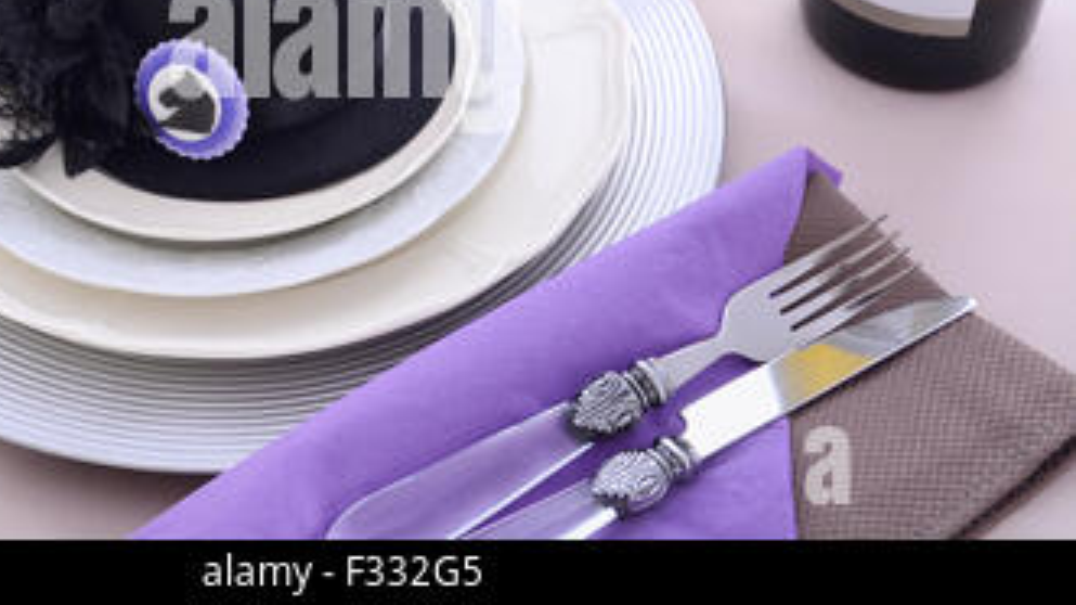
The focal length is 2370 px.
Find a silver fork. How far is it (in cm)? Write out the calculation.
Position in the image: (629, 395)
Edge pixels: (336, 538), (902, 252)
Size in pixels = sqrt((902 - 336)^2 + (538 - 252)^2) = 634 px
Real size ≈ 18.5 cm
Depth = focal length * real size / size in pixels = 2370 * 18.5 / 634 = 69.2 cm
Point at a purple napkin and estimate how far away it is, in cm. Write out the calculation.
Position in the image: (547, 372)
Edge pixels: (138, 535), (833, 177)
Size in pixels = sqrt((833 - 138)^2 + (535 - 177)^2) = 782 px
Real size ≈ 23.1 cm
Depth = focal length * real size / size in pixels = 2370 * 23.1 / 782 = 70.0 cm
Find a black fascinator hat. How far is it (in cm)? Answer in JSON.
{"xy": [196, 37], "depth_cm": 76.5}
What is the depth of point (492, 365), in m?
0.698
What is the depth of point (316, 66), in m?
0.778
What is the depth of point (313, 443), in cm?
67.8
